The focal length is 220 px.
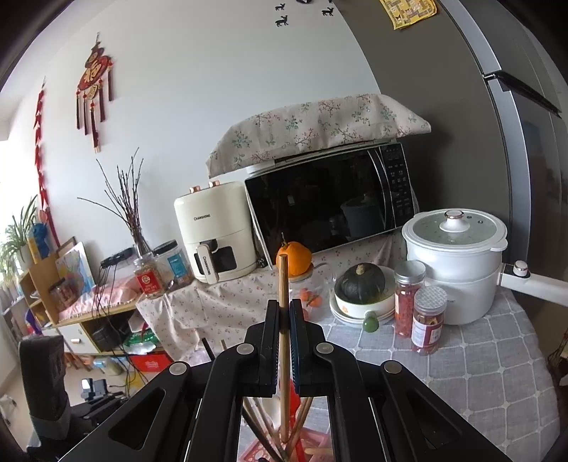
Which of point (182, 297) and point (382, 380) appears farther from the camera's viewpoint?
point (182, 297)

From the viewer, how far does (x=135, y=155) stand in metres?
0.739

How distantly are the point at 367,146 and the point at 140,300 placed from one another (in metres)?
0.887

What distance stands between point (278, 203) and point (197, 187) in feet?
0.967

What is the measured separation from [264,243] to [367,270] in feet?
0.871

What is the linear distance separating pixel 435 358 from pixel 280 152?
0.527 meters

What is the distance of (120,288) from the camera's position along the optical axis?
72.1cm

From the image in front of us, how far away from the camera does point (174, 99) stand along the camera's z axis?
68.0 cm

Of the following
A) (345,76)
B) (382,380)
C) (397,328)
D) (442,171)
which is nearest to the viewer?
(382,380)

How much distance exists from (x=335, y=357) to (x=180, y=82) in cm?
107.4

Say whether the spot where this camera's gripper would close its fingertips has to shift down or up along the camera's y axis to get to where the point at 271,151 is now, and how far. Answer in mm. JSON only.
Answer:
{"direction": "up", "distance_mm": 260}

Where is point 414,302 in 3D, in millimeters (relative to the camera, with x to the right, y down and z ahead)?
(202, 83, 294)

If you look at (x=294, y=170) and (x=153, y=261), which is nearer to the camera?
(x=294, y=170)

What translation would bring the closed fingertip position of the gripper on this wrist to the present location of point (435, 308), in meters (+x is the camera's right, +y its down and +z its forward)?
(0.219, 0.050, 0.131)

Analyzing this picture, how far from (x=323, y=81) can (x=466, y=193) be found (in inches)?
26.83

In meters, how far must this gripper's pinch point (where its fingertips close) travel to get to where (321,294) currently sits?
0.415

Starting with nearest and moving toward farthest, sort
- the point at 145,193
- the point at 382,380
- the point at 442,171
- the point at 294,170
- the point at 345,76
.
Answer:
1. the point at 382,380
2. the point at 294,170
3. the point at 442,171
4. the point at 345,76
5. the point at 145,193

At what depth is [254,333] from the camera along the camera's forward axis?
9.5 centimetres

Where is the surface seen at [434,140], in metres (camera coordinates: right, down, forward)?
(0.485, -0.358, 0.527)

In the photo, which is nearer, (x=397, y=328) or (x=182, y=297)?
(x=397, y=328)

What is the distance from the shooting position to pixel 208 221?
59.1 cm

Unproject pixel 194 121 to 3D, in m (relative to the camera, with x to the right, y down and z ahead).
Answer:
(-0.374, -0.524, 0.722)

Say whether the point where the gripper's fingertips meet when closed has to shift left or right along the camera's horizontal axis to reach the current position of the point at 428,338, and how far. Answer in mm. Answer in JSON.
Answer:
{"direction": "right", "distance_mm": 233}

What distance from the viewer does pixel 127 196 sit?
0.724 meters

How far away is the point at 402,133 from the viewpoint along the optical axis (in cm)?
44.9

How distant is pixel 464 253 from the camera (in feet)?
0.841

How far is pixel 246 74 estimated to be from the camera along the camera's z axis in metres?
0.671
